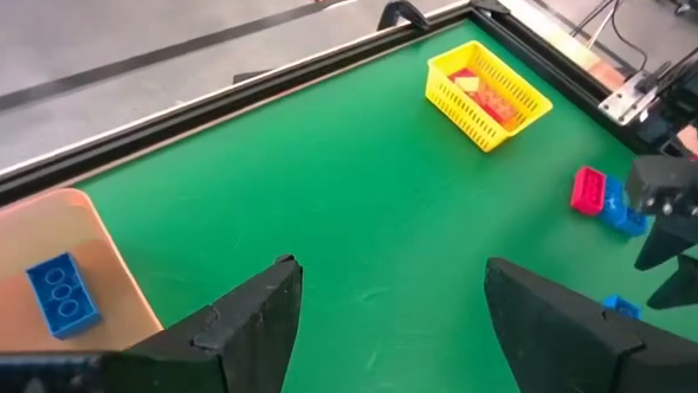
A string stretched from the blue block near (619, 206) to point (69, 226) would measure 631 millimeters.
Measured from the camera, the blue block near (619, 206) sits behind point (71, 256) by 145 millimeters.
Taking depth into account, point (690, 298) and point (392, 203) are 294 millimeters apart.
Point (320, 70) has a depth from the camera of 548 millimeters.
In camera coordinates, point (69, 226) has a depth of 345 millimeters.
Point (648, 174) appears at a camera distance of 311 millimeters.
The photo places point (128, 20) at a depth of 1827 millimeters.
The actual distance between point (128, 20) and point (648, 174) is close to 2141 millimeters.
